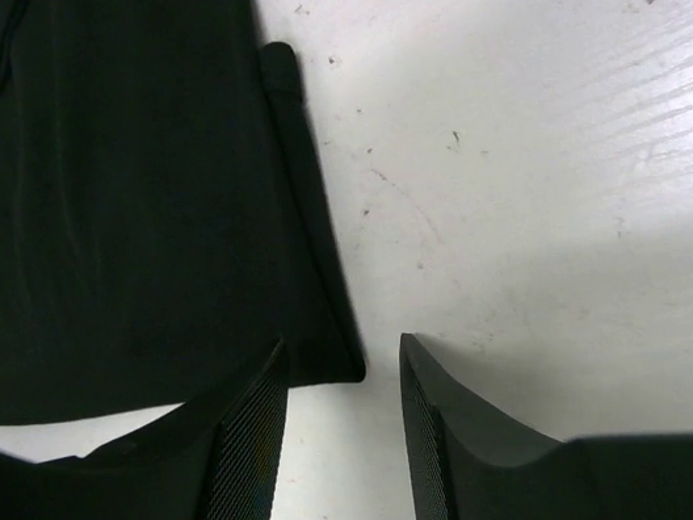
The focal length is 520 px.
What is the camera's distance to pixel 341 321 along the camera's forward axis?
0.535 ft

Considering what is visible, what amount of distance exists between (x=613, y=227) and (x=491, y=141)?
0.117 feet

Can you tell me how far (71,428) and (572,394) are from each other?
0.954 ft

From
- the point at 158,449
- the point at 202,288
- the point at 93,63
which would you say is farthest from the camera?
the point at 93,63

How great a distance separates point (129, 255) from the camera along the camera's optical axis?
23.6cm

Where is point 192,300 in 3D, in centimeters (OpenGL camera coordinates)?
(-6.2, -1.6, -21.0)

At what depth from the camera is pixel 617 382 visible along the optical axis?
0.377ft

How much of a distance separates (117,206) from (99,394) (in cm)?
10.3

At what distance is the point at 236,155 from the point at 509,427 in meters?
0.14

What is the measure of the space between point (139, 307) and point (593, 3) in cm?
20.6

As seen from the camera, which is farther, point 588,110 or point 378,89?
point 378,89

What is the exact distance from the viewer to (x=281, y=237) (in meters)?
0.17

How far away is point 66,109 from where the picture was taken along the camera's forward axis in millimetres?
251

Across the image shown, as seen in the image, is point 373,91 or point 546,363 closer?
point 546,363

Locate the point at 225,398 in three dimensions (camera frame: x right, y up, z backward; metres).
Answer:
(-0.023, -0.027, -0.099)

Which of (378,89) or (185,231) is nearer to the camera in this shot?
(378,89)

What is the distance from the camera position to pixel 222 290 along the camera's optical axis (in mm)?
197

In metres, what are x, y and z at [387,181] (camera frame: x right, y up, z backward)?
(0.012, 0.022, -0.149)

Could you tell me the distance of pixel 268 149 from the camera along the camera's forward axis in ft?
0.57

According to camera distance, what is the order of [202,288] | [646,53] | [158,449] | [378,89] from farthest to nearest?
1. [202,288]
2. [378,89]
3. [646,53]
4. [158,449]

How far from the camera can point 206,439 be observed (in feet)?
0.26

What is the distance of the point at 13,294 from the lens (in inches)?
12.65

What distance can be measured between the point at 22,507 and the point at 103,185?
22.6 cm
